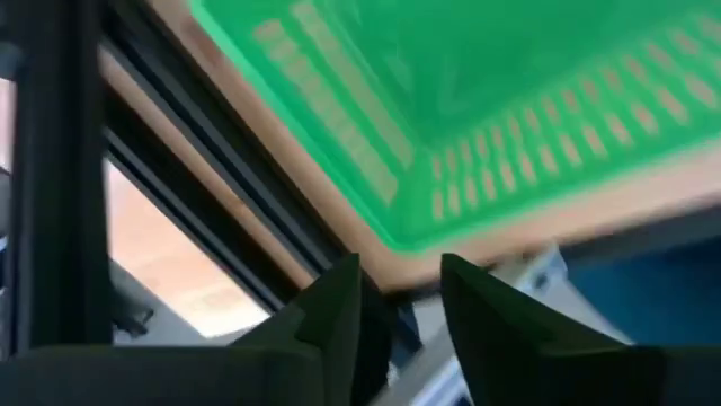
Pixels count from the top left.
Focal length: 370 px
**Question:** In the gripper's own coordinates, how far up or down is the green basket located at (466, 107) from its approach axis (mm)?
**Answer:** 40 millimetres up

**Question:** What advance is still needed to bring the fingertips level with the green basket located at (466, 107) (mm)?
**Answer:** Approx. 81 millimetres

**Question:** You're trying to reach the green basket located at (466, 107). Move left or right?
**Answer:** Right

